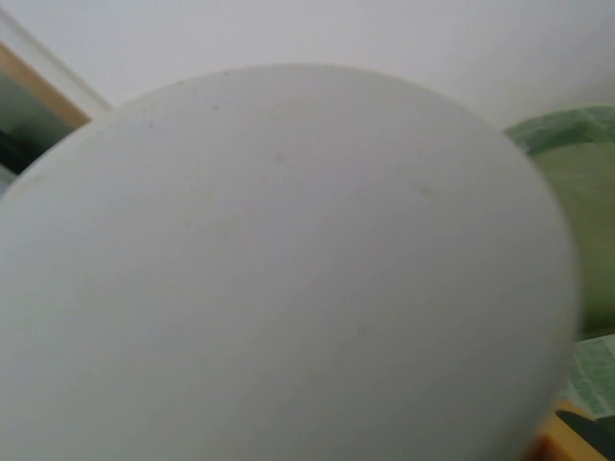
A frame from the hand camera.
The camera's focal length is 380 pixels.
I need the actual distance from pixel [175, 60] to pixel [588, 18], not the on-screen one. I need it in cm. Round it. It comes to 46 centimetres.
Which is nearer in depth, pixel [509, 84] or pixel [237, 59]? Pixel [509, 84] is closer to the camera.
Which is closer: pixel [175, 60], pixel [448, 34]? Closer: pixel [448, 34]
